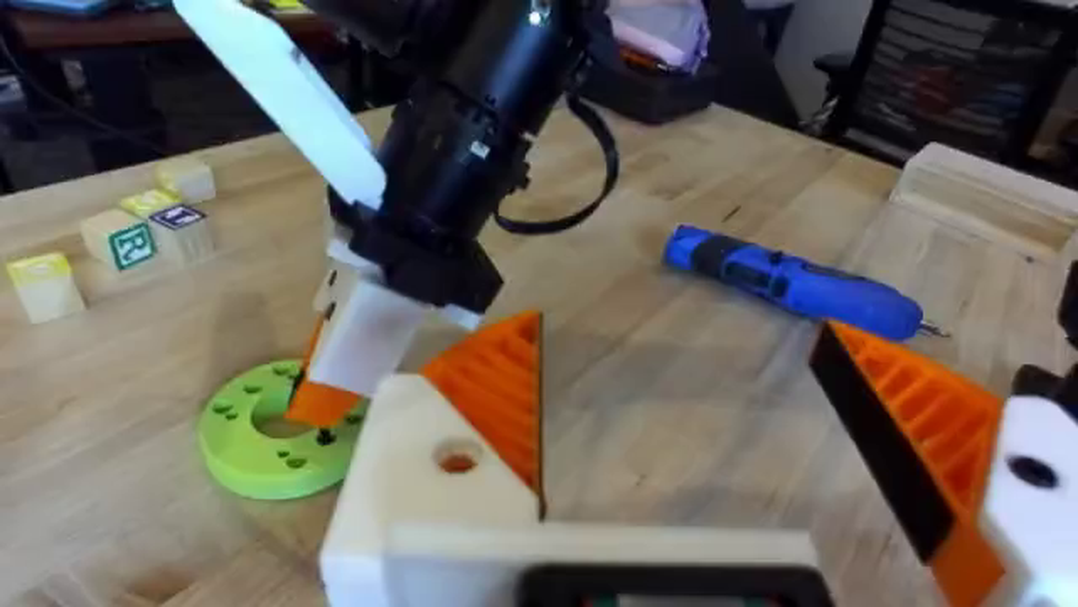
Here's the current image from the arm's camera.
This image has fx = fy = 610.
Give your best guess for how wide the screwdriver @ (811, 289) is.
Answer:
4.4 centimeters
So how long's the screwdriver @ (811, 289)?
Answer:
25.2 centimeters
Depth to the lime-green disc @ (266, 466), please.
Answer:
31.6 centimeters
